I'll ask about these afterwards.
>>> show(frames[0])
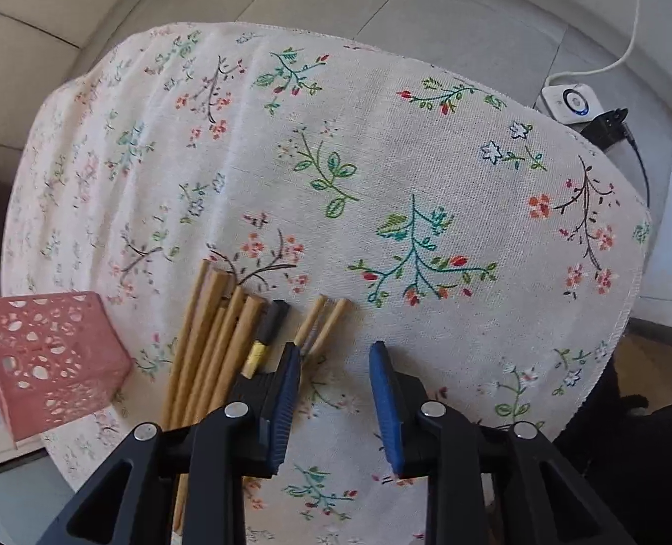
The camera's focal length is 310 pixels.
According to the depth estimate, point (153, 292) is 15.7 centimetres from the camera.
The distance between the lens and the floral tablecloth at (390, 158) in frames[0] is 12.0 centimetres.
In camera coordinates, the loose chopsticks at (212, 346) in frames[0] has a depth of 14.5 centimetres.
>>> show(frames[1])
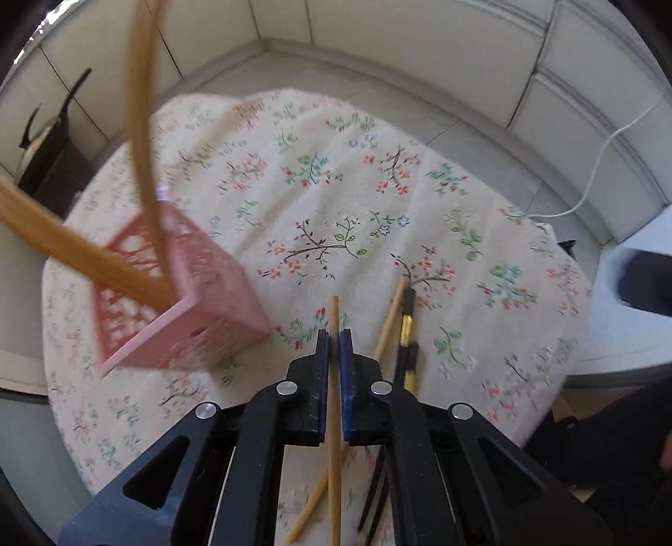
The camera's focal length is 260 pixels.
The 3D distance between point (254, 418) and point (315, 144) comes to 24.6 centimetres.
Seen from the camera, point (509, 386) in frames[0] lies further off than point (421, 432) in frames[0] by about 3.5 centimetres.
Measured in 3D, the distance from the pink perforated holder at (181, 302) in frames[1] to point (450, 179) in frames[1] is 22.9 centimetres.
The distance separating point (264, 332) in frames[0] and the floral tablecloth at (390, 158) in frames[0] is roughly 9.4 centimetres.
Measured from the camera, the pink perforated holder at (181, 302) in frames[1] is 8.7 centimetres away.
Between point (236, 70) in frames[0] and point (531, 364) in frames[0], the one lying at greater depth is point (236, 70) in frames[0].
